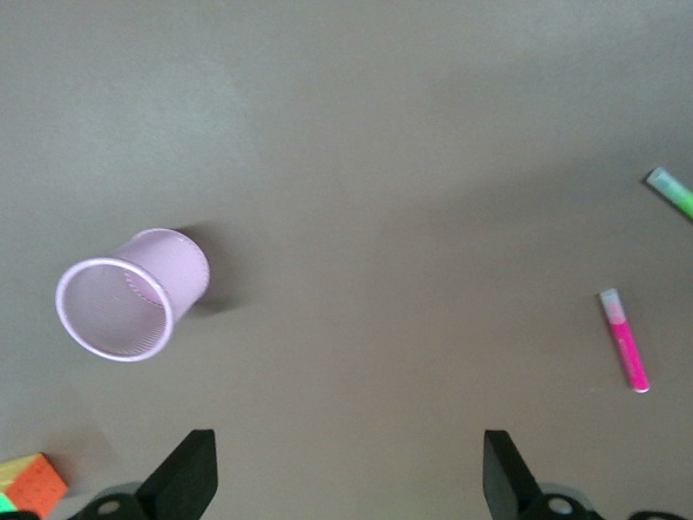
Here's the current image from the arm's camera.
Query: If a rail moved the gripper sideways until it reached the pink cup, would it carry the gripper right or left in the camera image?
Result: left
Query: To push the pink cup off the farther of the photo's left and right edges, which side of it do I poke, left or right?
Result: left
